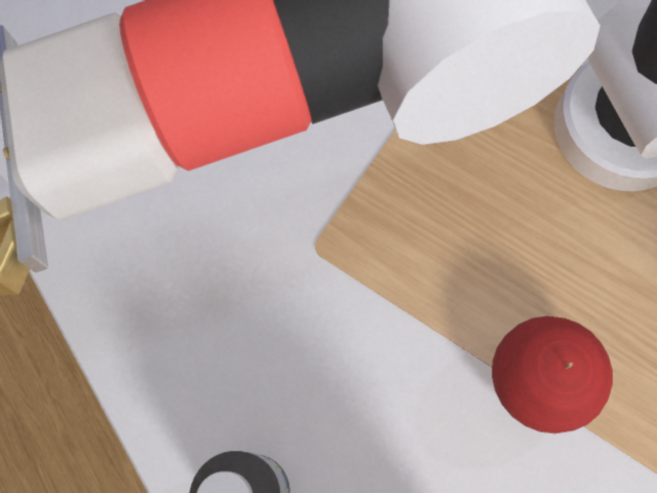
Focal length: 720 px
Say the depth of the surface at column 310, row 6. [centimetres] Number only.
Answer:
26.2
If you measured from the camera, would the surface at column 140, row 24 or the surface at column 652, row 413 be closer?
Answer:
surface at column 140, row 24
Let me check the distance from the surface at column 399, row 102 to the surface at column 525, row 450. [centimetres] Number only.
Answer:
34.6
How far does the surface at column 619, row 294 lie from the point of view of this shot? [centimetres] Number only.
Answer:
55.3
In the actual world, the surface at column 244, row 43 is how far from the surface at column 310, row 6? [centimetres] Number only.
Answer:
2.8
